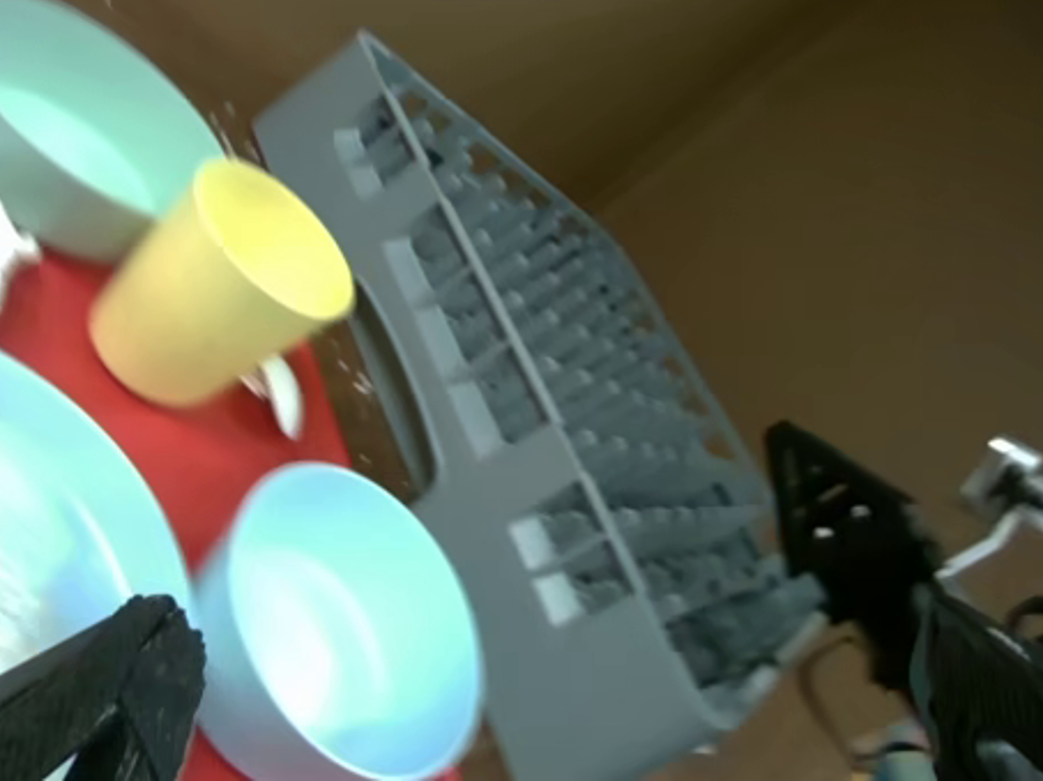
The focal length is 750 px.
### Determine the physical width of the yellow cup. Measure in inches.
Roughly 2.5 inches.

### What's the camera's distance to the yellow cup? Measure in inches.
Roughly 10.2 inches.

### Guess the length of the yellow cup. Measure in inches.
Roughly 3.9 inches.

